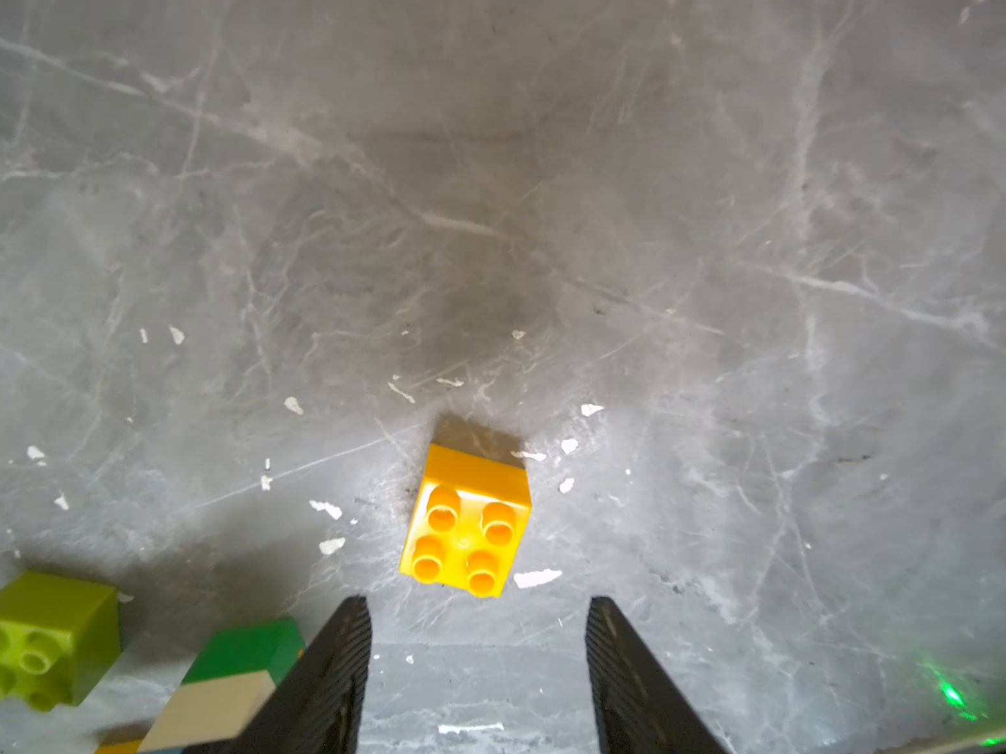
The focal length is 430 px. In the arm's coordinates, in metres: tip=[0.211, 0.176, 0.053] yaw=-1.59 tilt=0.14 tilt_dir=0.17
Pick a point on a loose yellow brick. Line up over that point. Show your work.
Loose yellow brick: pixel (466, 520)
Spot straight below the gripper: (475, 524)
Error right in the picture ≈ -0.003 m
Error up in the picture ≈ 0.002 m
Picture right, in the arm's axes = (cos(yaw), sin(yaw)) = (cos(-1.59), sin(-1.59)) = (-0.019, -1.000)
Picture up, in the arm's axes = (-sin(yaw), cos(yaw)) = (1.000, -0.019)
Move = error right × picture right + error up × picture up = -0.003 × (-0.019, -1.000) + 0.002 × (1.000, -0.019) = (0.002, 0.003) m
Goal = tip + move = (0.211, 0.176) + (0.002, 0.003) = (0.213, 0.179) m
Length of the move = √(0.002² + 0.003²) = 0.004 m
Lined up to begin with (within 0.02 m)? 0.004 < 0.02, so yes
